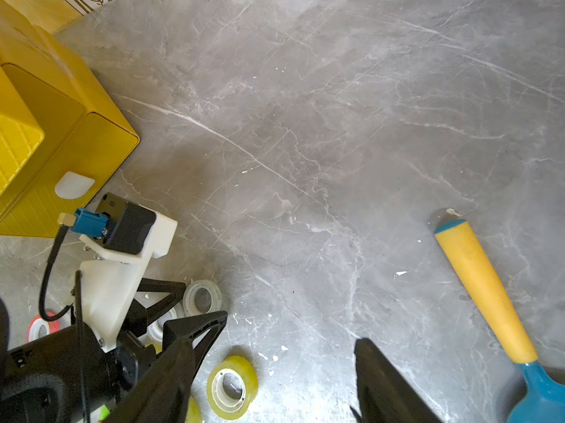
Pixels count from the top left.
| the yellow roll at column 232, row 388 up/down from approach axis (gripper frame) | Down by 182 mm. |
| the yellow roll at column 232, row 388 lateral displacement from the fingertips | Left by 38 mm. |
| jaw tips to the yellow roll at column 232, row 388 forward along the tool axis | 91 mm. |
